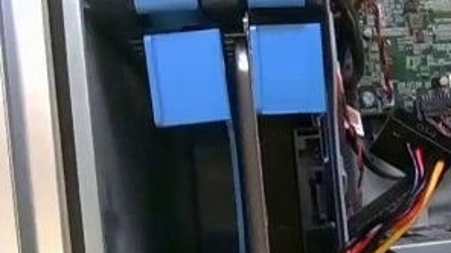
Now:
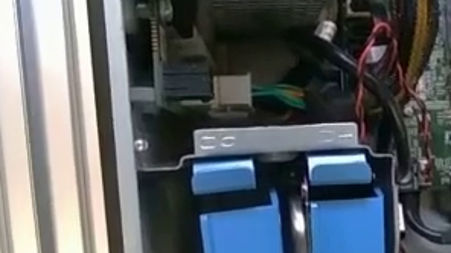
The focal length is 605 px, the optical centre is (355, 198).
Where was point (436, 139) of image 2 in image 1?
[398, 65]
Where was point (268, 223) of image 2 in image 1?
[210, 46]
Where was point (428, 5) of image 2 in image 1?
out of view
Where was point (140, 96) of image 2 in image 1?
out of view
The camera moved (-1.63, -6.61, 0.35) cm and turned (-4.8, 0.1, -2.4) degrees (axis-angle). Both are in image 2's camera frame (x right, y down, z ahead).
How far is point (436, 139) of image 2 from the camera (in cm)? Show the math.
In image 1: (398, 65)
Lens distortion: small
Corrected for the turn = (398, 65) rotated by (4.8, -0.1, 2.4) degrees = (405, 13)
Shift in y = 13 − 139 = -126 px
Pixels from centre = 13 − 198 = -185 px
Depth = (focal length × move down − pixels from centre × move ahead) / shift = (605 × (-6.61) − (-185) × 0.35) / (-126) = (-3999.05 − (-64.75)) / (-126) = -3934.3 / (-126) = 31.2 cm
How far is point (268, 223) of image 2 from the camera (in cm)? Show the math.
In image 1: (210, 46)
Lens distortion: small
Corrected for the turn = (210, 46) rotated by (4.8, -0.1, 2.4) degrees = (213, -15)
Shift in y = -15 − 223 = -238 px
Pixels from centre = -15 − 198 = -213 px
Depth = (focal length × move down − pixels from centre × move ahead) / shift = (605 × (-6.61) − (-213) × 0.35) / (-238) = (-3999.05 − (-74.55)) / (-238) = -3924.5 / (-238) = 16.5 cm
